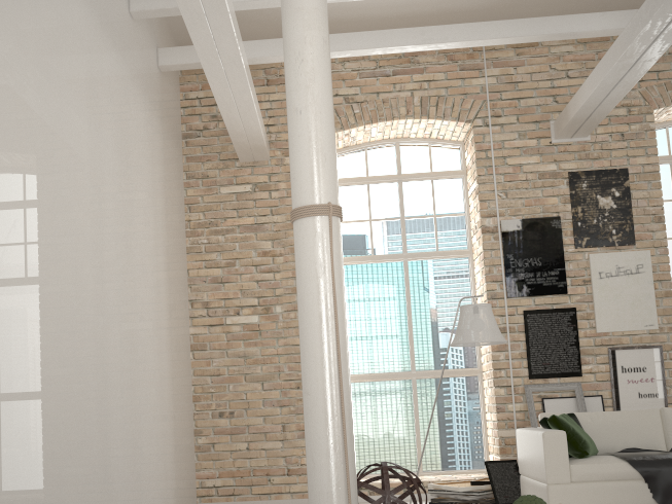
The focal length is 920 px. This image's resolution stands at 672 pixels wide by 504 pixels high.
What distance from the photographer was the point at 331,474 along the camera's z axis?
4.29m

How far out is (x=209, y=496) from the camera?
8912 mm

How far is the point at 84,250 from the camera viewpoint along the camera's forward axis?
5.39 metres

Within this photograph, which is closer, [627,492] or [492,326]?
[627,492]

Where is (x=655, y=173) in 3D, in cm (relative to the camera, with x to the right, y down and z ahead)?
(315, -77, 944)

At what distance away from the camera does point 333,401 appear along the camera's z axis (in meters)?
4.36

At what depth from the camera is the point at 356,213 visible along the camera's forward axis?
1010cm

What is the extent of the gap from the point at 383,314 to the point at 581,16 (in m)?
3.53

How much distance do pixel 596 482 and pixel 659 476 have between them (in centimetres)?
45

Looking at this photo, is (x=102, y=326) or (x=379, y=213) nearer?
(x=102, y=326)

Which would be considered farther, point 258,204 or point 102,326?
point 258,204

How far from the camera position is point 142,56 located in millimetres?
7661

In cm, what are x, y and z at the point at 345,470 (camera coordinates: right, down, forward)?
(4, 104, 432)

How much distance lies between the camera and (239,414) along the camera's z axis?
9.05 metres

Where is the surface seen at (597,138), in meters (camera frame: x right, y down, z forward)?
(2.60, -1.13, 9.51)

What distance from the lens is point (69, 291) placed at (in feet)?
16.4

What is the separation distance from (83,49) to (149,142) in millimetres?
2031

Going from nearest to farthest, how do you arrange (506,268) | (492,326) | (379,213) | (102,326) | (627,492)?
(102,326), (627,492), (492,326), (506,268), (379,213)

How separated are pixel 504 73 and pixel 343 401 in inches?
239

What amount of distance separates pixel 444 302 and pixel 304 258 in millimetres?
5612

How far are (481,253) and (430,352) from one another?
1.20 m

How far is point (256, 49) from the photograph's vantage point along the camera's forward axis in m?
8.37

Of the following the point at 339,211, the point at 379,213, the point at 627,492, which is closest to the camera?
the point at 339,211
